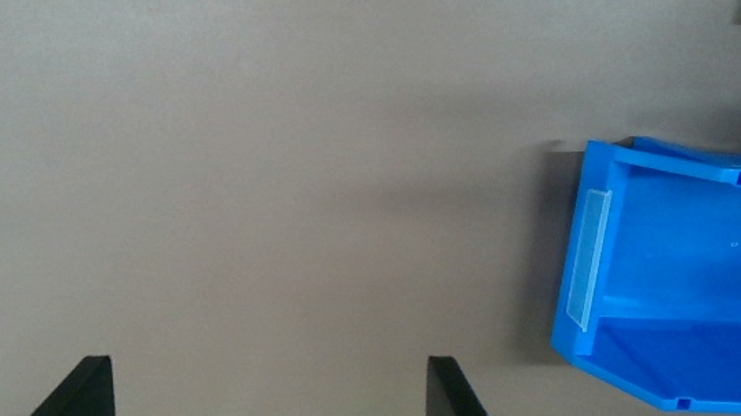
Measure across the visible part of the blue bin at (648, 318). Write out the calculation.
True size ≈ 27.0 cm
Edges: (645, 138), (645, 400)
Apparent size = 400 − 138 = 262 px
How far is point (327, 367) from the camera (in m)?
0.671
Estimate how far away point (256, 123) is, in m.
0.592
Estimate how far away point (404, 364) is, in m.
0.667
